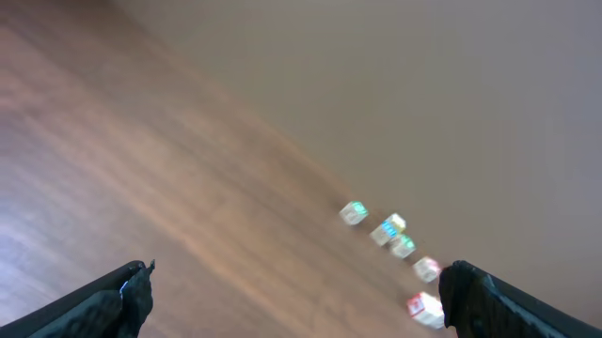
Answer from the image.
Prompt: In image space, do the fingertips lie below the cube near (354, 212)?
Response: Yes.

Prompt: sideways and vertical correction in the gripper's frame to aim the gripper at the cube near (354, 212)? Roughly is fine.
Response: Right by 3 inches, down by 9 inches.

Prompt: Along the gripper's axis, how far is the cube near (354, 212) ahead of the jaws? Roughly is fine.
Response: ~15 inches.

